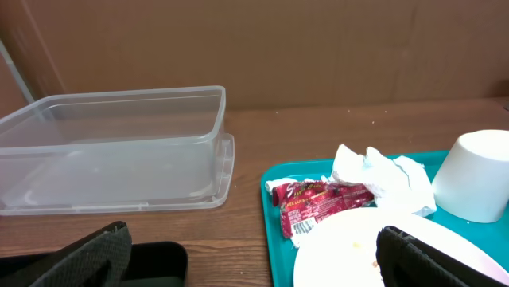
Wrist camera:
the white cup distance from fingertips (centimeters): 30.2
